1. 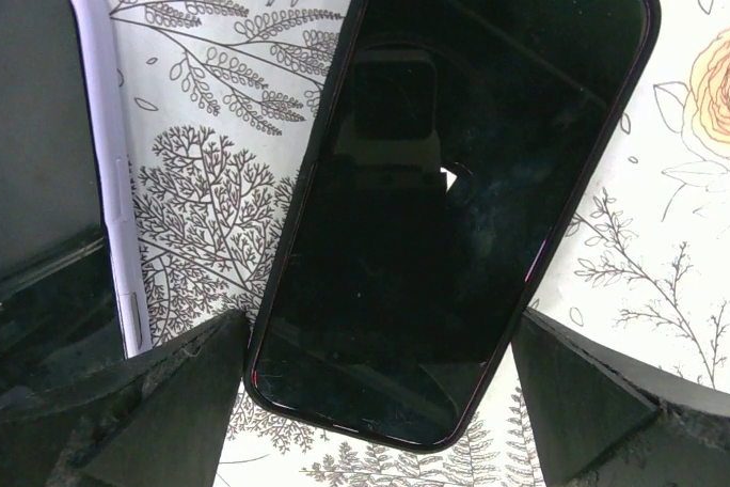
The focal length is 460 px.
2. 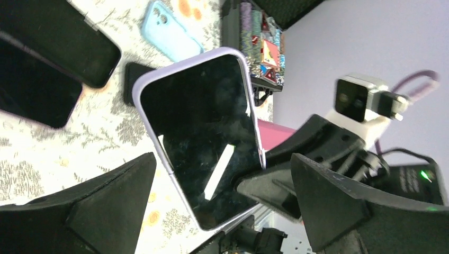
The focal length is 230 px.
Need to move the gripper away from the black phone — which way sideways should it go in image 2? right
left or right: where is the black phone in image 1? right
